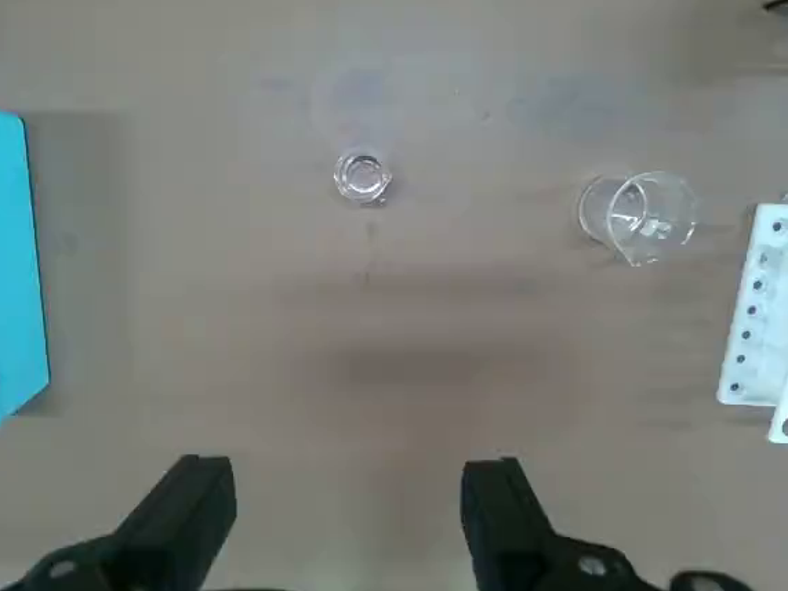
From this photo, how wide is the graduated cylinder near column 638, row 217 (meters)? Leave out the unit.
0.121

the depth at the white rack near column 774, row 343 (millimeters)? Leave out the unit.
551

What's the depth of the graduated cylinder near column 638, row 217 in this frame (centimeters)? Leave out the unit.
55.1

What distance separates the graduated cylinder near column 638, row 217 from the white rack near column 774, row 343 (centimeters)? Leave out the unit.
19.4

